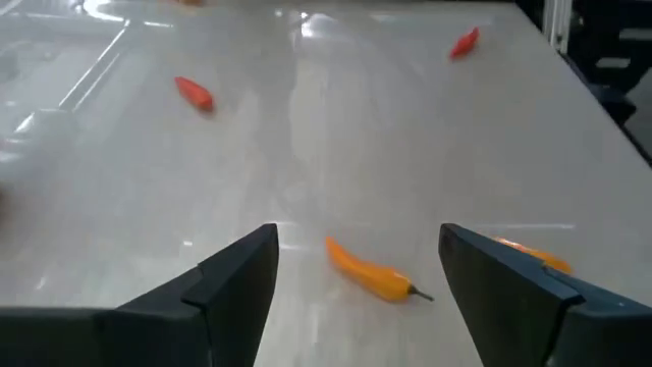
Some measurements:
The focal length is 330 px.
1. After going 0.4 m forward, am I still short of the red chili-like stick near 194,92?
No.
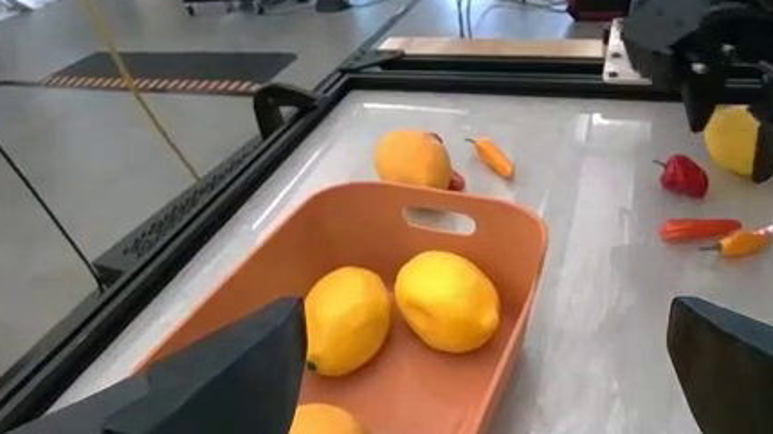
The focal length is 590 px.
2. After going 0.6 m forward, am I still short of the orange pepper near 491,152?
No.
